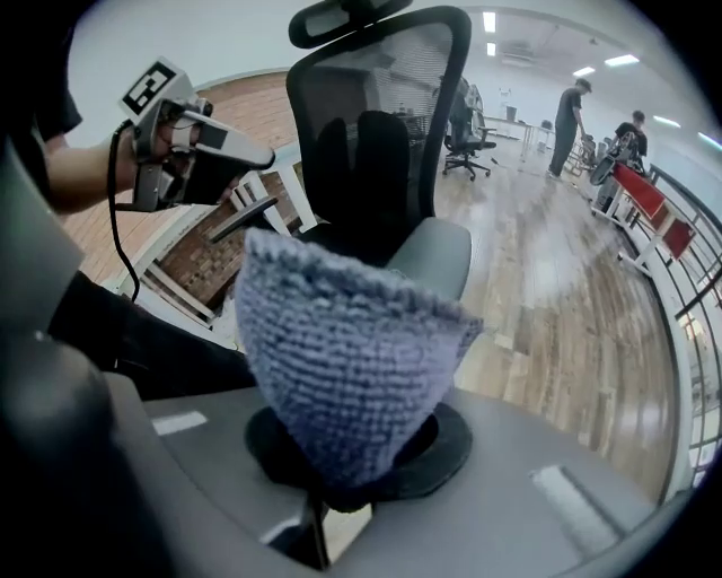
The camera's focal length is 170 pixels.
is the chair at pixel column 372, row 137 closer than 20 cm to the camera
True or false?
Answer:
false
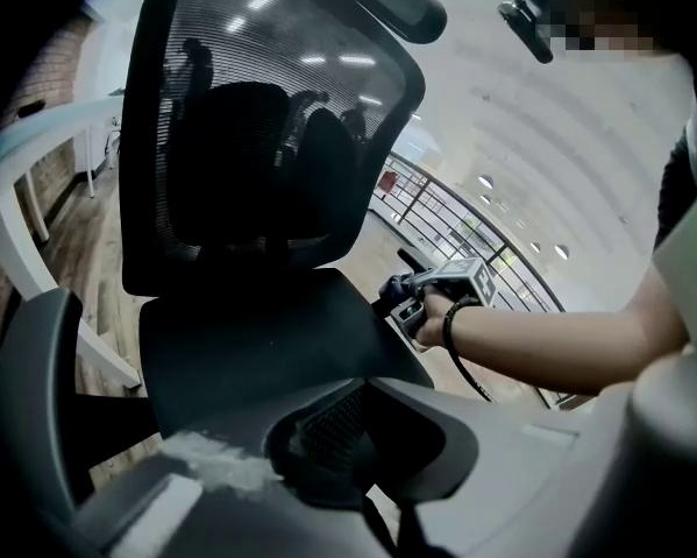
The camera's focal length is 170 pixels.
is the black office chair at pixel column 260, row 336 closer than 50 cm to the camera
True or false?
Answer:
true
